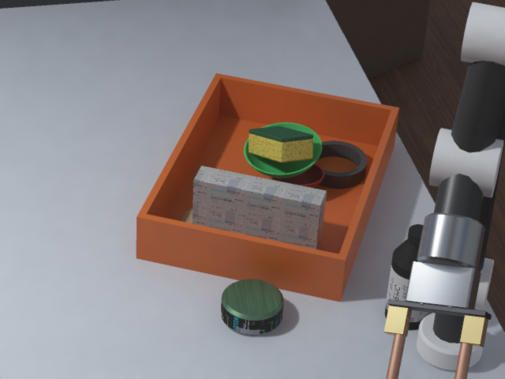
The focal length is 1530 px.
sensor-to-can seen at (252, 306) distance: 2.06 meters
measured distance the sponge seen at (281, 144) to the box seen at (259, 207): 0.11 meters
the sponge seen at (281, 144) camera range: 2.23 meters
straight-line distance pixel (384, 96) to the can seen at (252, 306): 1.72 meters
point-to-point distance pixel (389, 125)–pixel (57, 132): 0.53 meters
camera-to-box seen at (259, 207) distance: 2.18 meters
